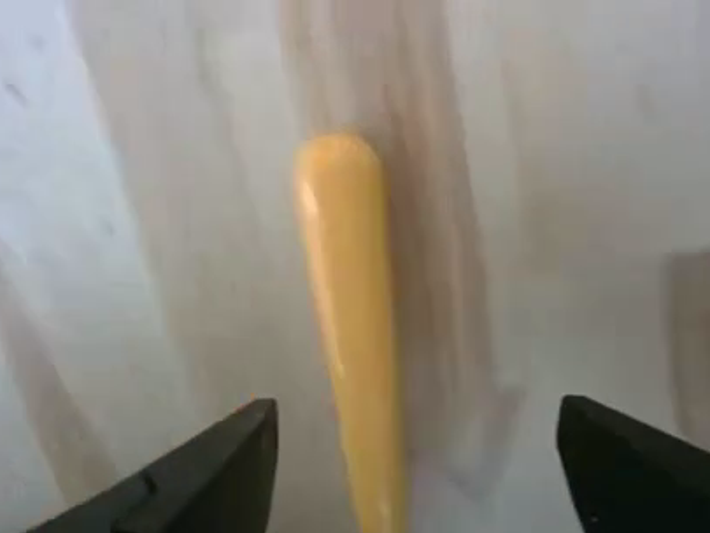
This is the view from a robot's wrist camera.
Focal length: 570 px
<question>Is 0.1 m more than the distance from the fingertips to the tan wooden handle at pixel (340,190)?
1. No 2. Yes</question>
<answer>2</answer>
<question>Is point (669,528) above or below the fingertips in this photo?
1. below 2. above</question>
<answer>1</answer>
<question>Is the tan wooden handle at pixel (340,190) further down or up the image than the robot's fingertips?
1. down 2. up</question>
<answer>2</answer>
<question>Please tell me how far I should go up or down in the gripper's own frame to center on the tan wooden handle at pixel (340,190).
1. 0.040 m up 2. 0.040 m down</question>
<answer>1</answer>
